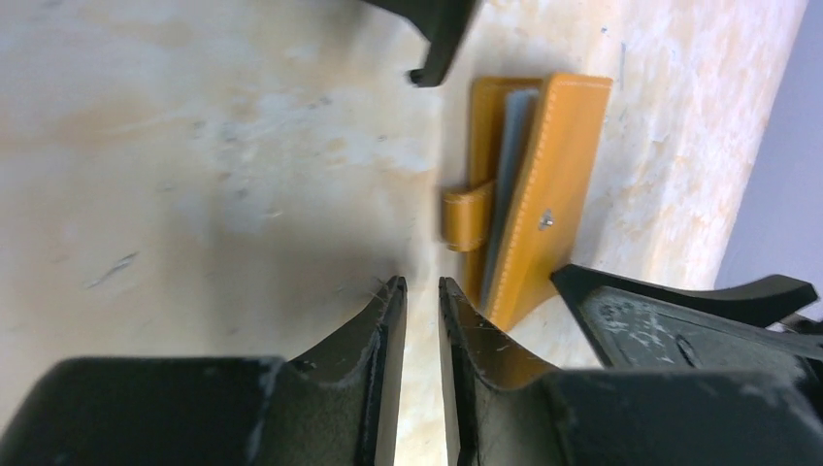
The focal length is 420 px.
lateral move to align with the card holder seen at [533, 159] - Right: 39 mm
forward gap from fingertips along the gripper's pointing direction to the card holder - 29 mm
